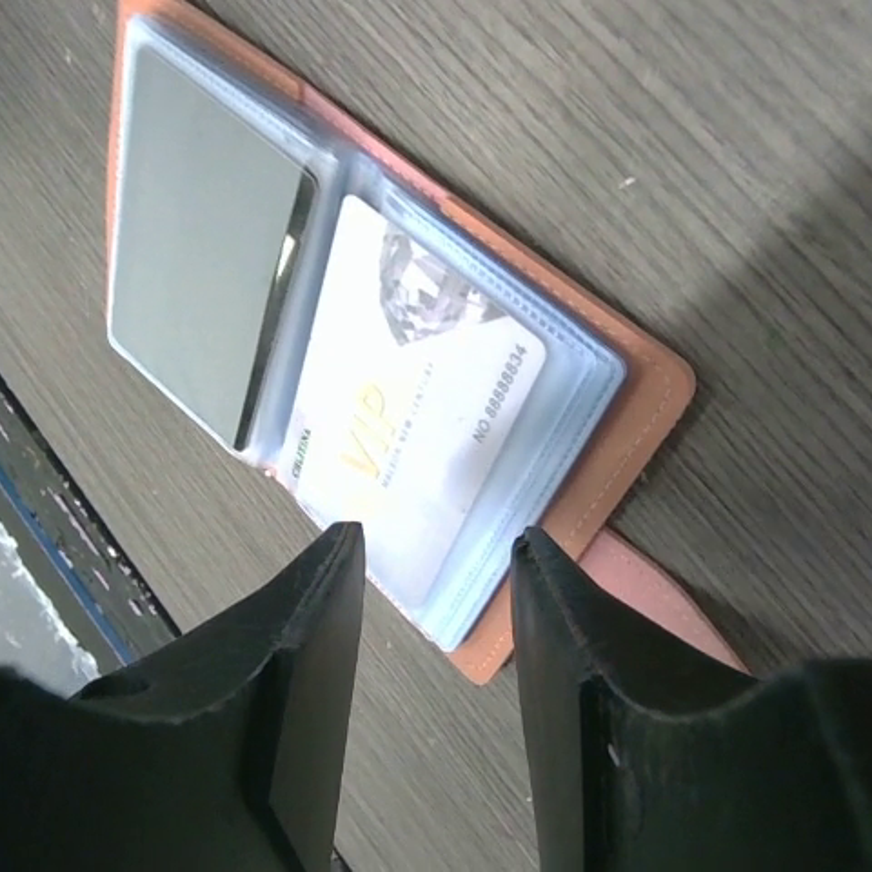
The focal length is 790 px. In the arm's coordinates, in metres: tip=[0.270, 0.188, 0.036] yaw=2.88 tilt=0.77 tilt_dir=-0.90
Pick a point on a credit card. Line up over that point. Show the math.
Credit card: at (422, 362)
Spot straight below the gripper: (487, 503)
Gap right in the image ≈ -0.016 m
Gap up in the image ≈ 0.028 m
Image right, in the arm's axes = (cos(yaw), sin(yaw)) = (cos(2.88), sin(2.88)) = (-0.966, 0.259)
Image up, in the arm's axes = (-sin(yaw), cos(yaw)) = (-0.259, -0.966)
Move = gap right × image right + gap up × image up = -0.016 × (-0.966, 0.259) + 0.028 × (-0.259, -0.966) = (0.008, -0.031) m
Target = tip + move = (0.270, 0.188) + (0.008, -0.031) = (0.278, 0.157) m
Distance to move = √(0.008² + (-0.031)²) = 0.032 m
Lined up to begin with (within 0.02 m)? 0.032 ≥ 0.02, so no
